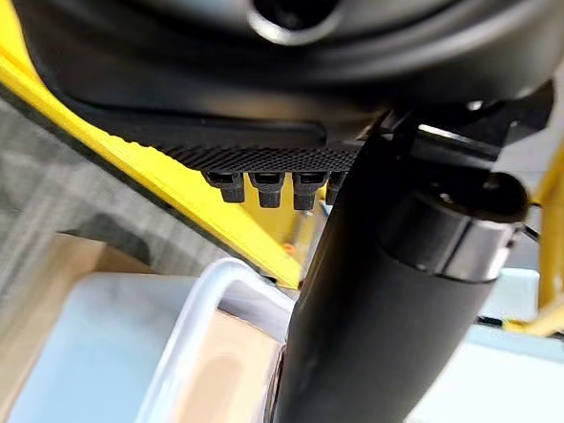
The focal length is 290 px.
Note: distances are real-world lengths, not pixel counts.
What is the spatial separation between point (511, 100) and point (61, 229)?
2.425ft

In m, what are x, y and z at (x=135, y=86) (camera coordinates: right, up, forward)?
(-0.025, 0.022, 0.053)

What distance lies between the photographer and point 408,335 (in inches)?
2.78

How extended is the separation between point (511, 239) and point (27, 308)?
69.2cm

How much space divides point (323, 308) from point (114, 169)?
73.6 centimetres

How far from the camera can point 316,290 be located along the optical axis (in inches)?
3.26

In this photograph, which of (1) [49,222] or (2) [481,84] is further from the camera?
(1) [49,222]

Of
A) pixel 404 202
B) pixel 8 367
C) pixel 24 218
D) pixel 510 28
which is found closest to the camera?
pixel 510 28

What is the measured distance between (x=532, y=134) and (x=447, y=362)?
0.201 ft

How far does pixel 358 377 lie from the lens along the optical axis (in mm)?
81

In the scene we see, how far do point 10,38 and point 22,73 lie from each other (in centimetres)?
4.0

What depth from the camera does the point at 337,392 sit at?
0.085 m

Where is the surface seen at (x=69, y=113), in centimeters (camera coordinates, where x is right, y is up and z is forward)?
(-31.2, 14.4, 44.7)

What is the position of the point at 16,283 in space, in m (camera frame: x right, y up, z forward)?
(-0.489, -0.133, 0.545)

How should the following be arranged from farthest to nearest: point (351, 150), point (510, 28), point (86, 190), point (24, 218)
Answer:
point (86, 190) → point (24, 218) → point (351, 150) → point (510, 28)

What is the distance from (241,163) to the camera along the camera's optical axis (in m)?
0.102

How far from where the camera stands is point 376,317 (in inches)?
2.79

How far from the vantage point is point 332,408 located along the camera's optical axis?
8.8 centimetres

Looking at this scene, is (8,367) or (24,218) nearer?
(8,367)

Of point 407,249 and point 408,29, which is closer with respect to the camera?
point 408,29

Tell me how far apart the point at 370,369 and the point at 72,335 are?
0.523 metres

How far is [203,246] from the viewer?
930mm

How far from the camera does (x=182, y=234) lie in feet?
2.812
